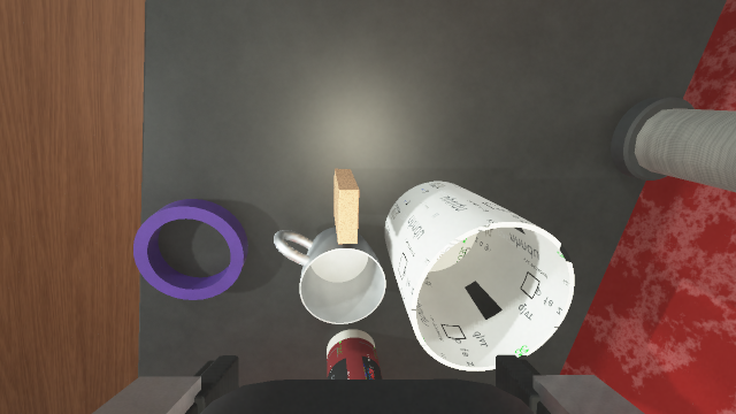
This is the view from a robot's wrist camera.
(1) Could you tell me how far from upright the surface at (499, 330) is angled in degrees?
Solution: 2
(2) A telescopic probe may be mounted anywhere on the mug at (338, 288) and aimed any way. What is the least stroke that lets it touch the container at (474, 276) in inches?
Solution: 0.4
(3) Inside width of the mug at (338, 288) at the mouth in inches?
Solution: 3.0
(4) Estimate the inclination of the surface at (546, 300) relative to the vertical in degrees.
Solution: 2
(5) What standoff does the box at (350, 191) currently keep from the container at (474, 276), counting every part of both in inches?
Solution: 1.5
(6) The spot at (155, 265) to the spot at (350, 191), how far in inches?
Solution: 8.6
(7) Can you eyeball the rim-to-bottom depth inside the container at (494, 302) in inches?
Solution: 5.6
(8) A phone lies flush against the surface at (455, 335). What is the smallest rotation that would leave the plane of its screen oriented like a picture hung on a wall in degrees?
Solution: 2
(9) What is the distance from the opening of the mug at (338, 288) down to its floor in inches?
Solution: 2.5
